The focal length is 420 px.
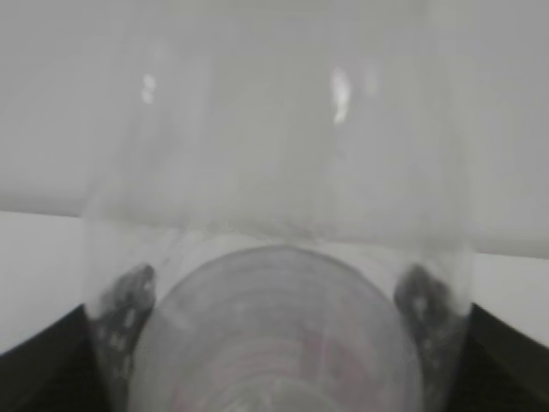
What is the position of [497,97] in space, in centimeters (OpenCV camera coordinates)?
(11.3, -4.8, 21.8)

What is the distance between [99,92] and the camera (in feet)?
0.81

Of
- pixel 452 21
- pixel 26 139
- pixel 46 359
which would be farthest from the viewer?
pixel 26 139

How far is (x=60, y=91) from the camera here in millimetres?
249

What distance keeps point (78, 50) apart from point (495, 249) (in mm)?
283

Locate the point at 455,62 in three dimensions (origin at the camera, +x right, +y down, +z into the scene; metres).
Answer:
(0.088, -0.063, 0.208)

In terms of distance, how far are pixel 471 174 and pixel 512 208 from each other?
0.04 metres

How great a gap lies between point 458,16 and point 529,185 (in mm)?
119

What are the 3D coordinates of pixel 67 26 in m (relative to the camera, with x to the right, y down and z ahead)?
(-0.109, -0.085, 0.221)

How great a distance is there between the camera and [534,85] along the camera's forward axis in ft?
0.69

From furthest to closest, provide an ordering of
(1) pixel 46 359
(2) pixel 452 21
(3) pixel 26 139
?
(3) pixel 26 139 → (2) pixel 452 21 → (1) pixel 46 359

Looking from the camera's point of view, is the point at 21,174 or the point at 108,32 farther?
the point at 21,174

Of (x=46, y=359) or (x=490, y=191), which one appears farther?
(x=490, y=191)

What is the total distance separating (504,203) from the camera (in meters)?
0.27

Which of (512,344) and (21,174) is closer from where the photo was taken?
(512,344)

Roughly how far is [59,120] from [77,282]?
101mm

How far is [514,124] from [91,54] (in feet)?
0.76

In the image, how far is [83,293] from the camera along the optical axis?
255 millimetres

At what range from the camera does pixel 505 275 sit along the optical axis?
261 mm

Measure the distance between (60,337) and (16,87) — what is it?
22.5 cm

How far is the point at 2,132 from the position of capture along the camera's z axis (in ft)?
0.91

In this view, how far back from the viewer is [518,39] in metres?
0.20

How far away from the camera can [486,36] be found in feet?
0.65
